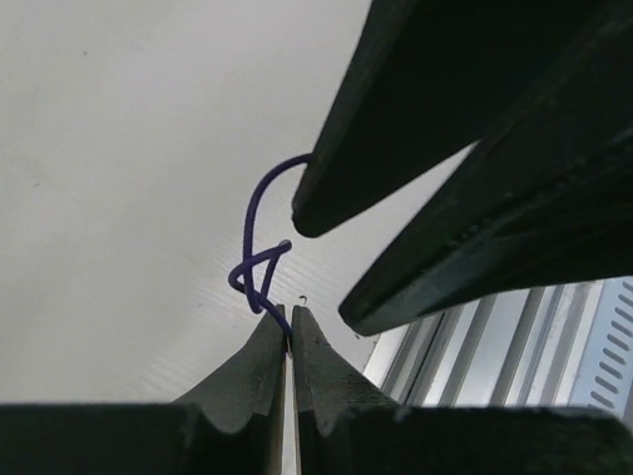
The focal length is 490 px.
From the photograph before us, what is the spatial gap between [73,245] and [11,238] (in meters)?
0.033

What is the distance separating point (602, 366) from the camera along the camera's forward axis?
1.088 ft

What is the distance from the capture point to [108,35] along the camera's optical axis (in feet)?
1.078

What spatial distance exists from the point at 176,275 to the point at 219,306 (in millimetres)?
32

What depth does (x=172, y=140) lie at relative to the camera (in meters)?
0.313

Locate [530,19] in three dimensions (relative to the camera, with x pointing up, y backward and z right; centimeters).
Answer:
(3.4, -8.0, 3.4)

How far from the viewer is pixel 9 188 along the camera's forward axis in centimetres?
27.7

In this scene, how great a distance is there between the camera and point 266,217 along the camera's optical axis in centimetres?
31.0

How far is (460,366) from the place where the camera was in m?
0.308

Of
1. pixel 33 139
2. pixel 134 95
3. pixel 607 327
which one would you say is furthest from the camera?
pixel 607 327

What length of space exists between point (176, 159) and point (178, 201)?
0.094 ft

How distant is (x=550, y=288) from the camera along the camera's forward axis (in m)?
0.345

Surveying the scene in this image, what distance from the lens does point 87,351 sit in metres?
0.257

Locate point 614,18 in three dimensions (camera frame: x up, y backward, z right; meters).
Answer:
(0.022, -0.053, 0.031)

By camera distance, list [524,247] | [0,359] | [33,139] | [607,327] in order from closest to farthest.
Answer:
[524,247] → [0,359] → [33,139] → [607,327]

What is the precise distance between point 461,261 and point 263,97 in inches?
11.35

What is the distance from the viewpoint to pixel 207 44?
1.131ft

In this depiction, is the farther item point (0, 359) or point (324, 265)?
point (324, 265)

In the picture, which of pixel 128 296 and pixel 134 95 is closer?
pixel 128 296

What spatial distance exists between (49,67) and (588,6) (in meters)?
0.322

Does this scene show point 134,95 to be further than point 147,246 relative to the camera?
Yes

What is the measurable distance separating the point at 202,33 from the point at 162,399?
0.247m

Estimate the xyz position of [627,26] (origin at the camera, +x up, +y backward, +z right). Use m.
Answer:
(0.021, -0.052, 0.031)
